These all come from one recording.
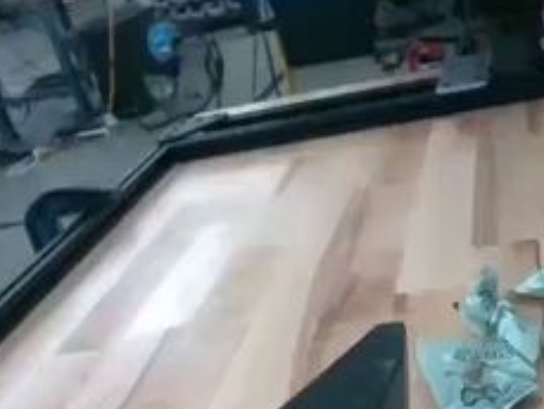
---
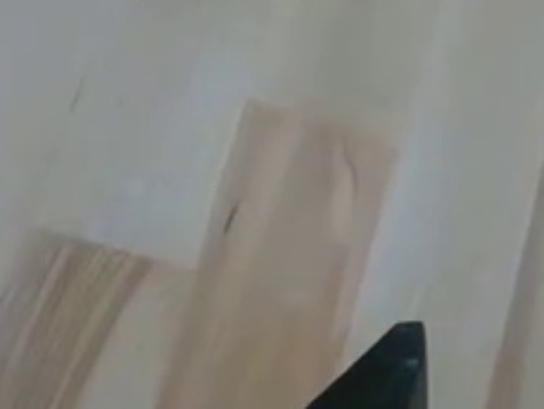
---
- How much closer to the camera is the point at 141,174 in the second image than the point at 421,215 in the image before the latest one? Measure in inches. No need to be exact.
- 14 in
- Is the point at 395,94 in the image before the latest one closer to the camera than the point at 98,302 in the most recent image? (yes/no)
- no
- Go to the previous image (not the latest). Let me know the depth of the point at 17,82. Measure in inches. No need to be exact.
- ~165 in
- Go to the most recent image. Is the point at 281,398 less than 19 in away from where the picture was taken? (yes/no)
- yes
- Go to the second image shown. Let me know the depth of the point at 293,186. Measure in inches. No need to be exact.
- ~8 in
